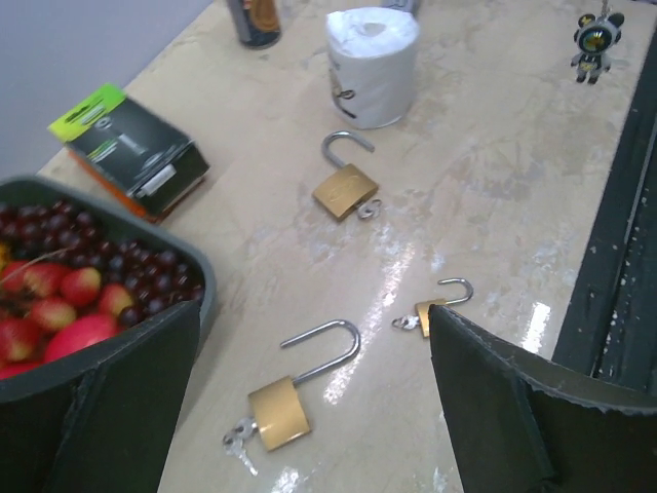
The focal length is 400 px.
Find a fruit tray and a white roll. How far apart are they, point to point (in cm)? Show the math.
Fruit tray: at (119, 228), depth ≈ 46.9 cm
White roll: at (373, 40), depth ≈ 45.8 cm
Difference in the image plane ≈ 36.8 cm
Depth difference = 46.9 − 45.8 = 1.1 cm
Distance = √(difference in the image plane² + depth difference²) = √(36.8² + 1.1²) = 36.8 cm
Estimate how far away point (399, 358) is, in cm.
40.3
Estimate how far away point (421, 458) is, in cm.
36.1
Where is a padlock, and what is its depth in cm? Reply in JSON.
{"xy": [347, 190], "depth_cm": 48.5}
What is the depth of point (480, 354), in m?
0.10
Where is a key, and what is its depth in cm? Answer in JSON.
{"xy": [233, 444], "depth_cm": 37.7}
